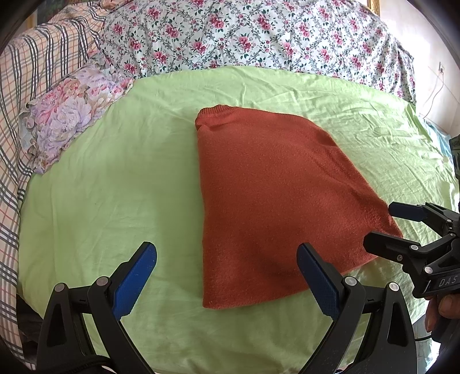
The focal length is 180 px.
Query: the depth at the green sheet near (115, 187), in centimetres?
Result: 26.3
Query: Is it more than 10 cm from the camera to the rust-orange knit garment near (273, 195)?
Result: yes
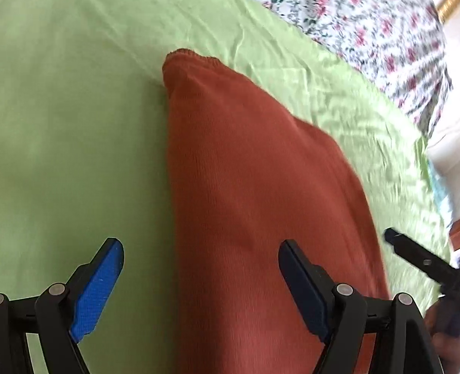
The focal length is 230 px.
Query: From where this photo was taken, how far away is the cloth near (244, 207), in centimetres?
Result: 15.3
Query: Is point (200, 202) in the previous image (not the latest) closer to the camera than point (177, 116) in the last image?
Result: no
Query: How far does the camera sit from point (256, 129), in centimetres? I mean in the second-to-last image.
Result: 29.4
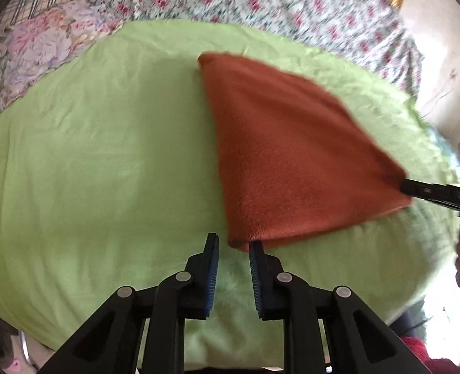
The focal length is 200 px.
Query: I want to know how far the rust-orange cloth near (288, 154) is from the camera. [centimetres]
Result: 17.0
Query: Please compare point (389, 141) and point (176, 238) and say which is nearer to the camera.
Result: point (176, 238)
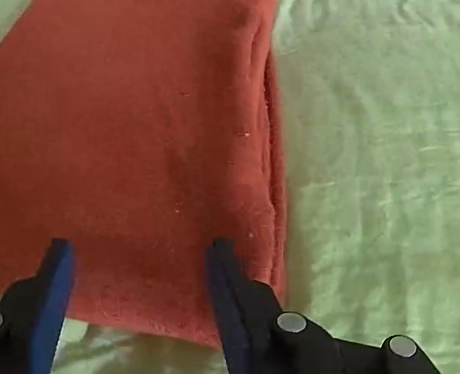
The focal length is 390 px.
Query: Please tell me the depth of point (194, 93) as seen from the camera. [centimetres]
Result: 20.3
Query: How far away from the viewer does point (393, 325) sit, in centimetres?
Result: 13.6
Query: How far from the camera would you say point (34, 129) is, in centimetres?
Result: 21.8
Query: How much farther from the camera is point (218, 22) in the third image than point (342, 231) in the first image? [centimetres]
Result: 29.7
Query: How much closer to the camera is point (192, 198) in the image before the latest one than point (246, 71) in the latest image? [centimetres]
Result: 4.1
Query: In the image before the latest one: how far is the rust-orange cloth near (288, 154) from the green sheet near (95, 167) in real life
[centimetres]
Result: 19.0
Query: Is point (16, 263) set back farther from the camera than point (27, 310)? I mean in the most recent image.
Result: yes
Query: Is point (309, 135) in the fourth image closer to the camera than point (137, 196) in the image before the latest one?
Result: no
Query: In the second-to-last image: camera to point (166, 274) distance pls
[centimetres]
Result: 12.5
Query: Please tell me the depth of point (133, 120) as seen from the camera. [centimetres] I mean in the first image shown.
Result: 39.6
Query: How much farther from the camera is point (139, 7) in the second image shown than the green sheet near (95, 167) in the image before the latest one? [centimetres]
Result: 7.9
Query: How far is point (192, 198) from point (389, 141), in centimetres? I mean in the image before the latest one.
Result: 44.6
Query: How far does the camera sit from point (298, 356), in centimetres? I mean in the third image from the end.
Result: 12.6
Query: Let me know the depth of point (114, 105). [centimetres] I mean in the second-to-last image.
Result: 22.7
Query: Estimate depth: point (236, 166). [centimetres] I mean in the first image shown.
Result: 22.7
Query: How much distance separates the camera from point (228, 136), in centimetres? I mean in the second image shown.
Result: 17.5
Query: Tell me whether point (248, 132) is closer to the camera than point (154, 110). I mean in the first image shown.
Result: yes
